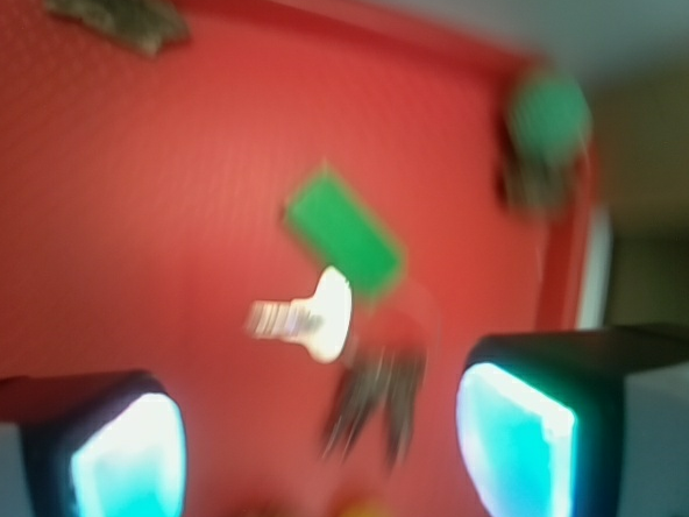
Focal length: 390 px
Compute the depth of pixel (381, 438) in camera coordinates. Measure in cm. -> It's 20.3 cm away.
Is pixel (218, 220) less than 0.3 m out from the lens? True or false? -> True.
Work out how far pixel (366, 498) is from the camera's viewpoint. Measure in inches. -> Close to 7.9 in.
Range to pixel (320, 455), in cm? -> Maybe 19.3 cm.
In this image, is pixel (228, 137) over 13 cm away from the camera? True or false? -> True.
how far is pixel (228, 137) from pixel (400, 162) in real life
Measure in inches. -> Approximately 3.4 in.
